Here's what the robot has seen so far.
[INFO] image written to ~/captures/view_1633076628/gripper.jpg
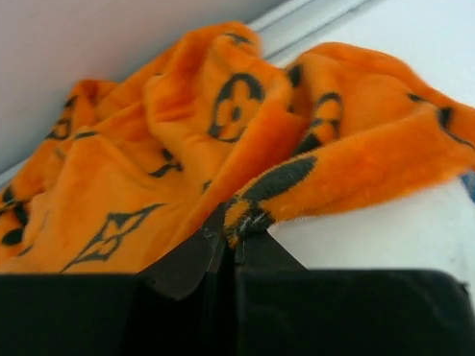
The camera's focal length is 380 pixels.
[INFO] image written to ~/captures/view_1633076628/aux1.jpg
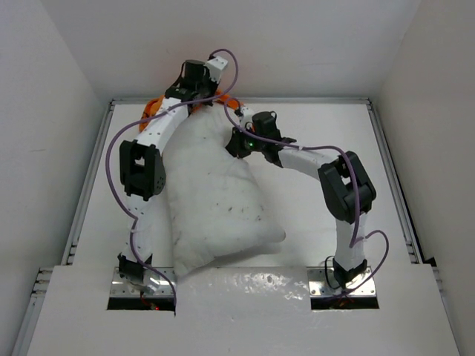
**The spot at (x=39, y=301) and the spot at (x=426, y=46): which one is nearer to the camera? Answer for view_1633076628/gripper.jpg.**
The spot at (x=39, y=301)

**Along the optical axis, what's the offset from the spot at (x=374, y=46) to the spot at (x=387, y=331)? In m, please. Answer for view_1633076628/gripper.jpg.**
-0.294 m

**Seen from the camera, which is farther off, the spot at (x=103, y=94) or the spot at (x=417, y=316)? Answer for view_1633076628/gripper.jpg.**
The spot at (x=103, y=94)

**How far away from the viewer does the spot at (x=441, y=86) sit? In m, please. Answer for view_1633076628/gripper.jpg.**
0.306 m

